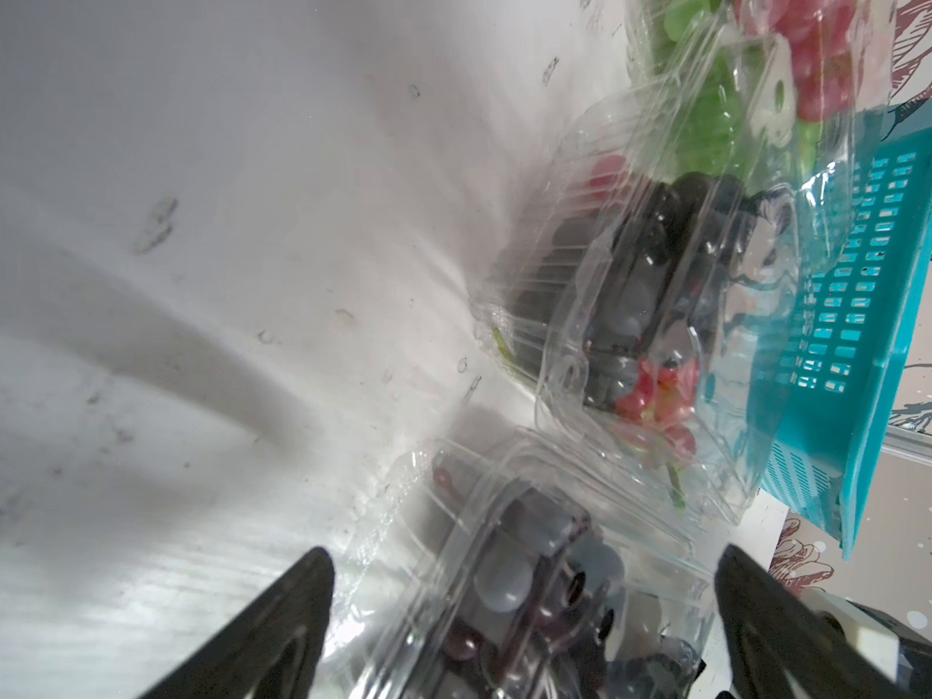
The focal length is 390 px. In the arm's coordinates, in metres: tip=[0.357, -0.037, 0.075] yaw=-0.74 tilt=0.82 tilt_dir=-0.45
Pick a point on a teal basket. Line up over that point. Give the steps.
Teal basket: pixel (856, 311)
Where the gripper would land: (399, 466)
Gap right in the image ≈ 0.248 m
Gap up in the image ≈ 0.028 m
Image right, in the arm's axes = (cos(yaw), sin(yaw)) = (cos(-0.74), sin(-0.74)) = (0.738, -0.674)
Image up, in the arm's axes = (-sin(yaw), cos(yaw)) = (0.674, 0.738)
Move = gap right × image right + gap up × image up = 0.248 × (0.738, -0.674) + 0.028 × (0.674, 0.738) = (0.202, -0.146) m
Goal = tip + move = (0.357, -0.037) + (0.202, -0.146) = (0.559, -0.183) m
Distance to move = √(0.202² + (-0.146)²) = 0.249 m
Lined up already (within 0.02 m)? 0.249 ≥ 0.02, so no
